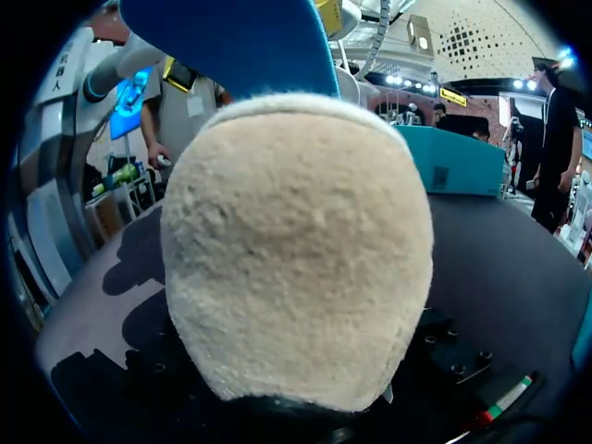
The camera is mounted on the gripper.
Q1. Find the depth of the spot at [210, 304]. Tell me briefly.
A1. It's about 4.5 centimeters away.

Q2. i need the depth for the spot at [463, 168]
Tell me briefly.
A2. 32.1 centimeters from the camera.

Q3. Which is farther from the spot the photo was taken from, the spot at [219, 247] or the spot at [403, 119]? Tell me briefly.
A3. I'd go with the spot at [403, 119].

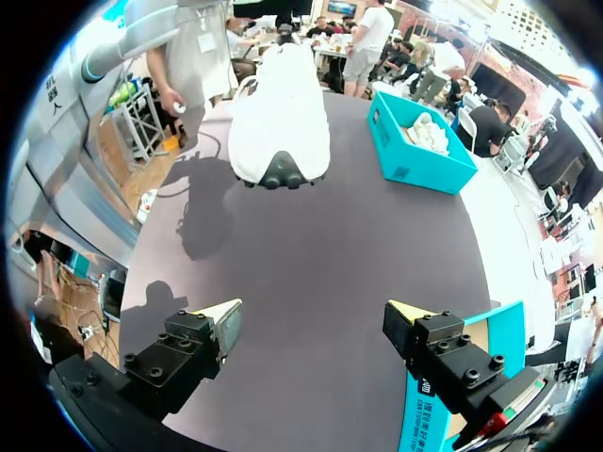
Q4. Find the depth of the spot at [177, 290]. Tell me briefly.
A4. It's about 32.0 centimeters away.

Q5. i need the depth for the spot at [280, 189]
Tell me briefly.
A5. 47.0 centimeters from the camera.

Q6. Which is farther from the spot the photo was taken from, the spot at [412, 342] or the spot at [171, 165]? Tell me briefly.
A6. I'd go with the spot at [171, 165].

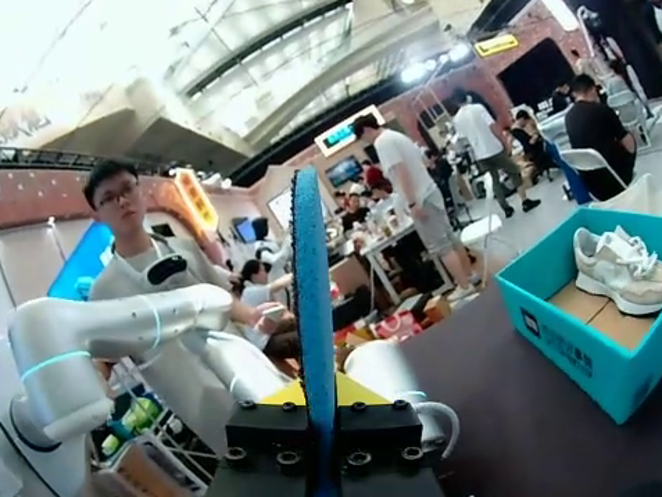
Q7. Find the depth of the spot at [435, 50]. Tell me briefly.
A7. It's about 545.8 centimeters away.

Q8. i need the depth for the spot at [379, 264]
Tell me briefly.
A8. 256.7 centimeters from the camera.

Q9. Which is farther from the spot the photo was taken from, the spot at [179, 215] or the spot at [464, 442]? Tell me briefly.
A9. I'd go with the spot at [179, 215].

